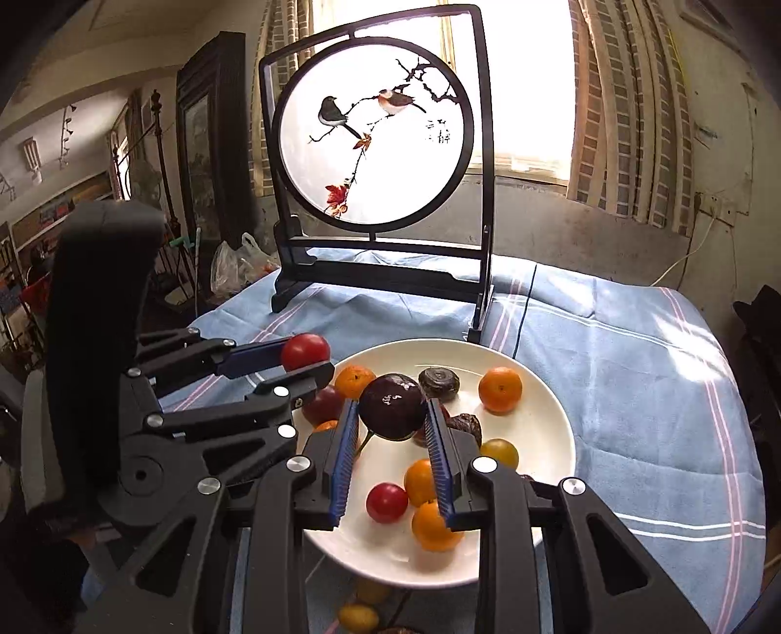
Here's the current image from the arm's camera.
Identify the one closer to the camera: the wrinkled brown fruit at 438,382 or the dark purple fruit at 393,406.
dark purple fruit
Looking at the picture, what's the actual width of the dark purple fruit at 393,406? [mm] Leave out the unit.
27
